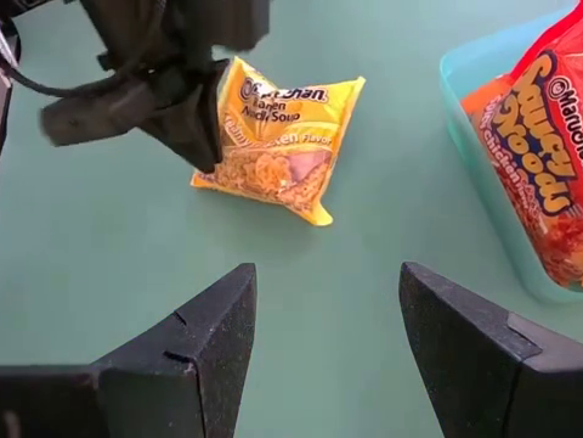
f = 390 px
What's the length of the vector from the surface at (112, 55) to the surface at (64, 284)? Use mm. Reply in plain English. ~240 millimetres
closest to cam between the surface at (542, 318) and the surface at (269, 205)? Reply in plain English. The surface at (542, 318) is the nearer one.
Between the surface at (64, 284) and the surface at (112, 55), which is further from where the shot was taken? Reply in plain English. Farther: the surface at (64, 284)
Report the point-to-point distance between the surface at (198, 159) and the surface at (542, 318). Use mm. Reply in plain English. That's roughly 264 millimetres.
